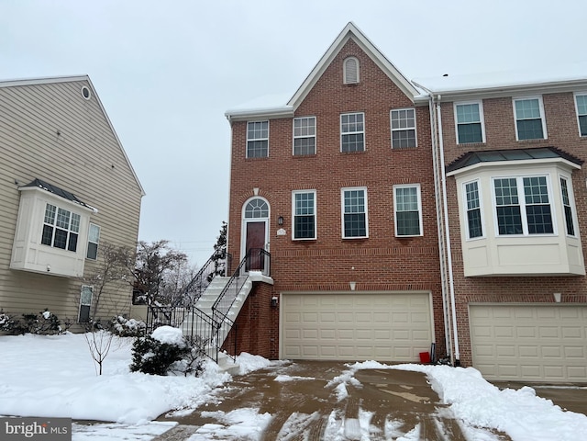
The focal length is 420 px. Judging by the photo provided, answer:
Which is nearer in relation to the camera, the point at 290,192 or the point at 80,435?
the point at 80,435

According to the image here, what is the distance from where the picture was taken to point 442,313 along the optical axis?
13.4 m

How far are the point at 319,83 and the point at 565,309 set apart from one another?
36.8ft

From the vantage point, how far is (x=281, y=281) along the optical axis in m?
14.7

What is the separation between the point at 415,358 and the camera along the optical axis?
44.3 ft

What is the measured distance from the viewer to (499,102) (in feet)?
45.7

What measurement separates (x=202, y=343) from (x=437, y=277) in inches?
313

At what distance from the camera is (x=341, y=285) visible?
46.9 feet

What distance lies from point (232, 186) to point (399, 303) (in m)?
7.41

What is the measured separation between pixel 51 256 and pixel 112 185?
18.2 feet

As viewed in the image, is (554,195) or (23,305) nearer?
(554,195)

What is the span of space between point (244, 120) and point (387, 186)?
20.1ft

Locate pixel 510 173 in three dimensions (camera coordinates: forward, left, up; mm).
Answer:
(12383, -6441, 1403)

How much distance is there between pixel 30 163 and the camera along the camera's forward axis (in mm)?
14930

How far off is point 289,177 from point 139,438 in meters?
11.3

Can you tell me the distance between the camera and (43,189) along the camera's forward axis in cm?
1445

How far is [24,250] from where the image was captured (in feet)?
45.4

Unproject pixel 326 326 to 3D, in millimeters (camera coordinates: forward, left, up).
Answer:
(14289, -1116, -3630)

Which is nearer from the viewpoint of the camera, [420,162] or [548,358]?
[548,358]

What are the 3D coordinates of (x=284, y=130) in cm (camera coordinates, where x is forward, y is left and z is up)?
(1596, 33, 342)

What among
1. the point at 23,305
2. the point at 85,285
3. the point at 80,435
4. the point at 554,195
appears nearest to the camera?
the point at 80,435

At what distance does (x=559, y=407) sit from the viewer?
299 inches

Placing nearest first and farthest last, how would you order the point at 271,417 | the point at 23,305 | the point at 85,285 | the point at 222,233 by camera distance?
the point at 271,417, the point at 23,305, the point at 85,285, the point at 222,233
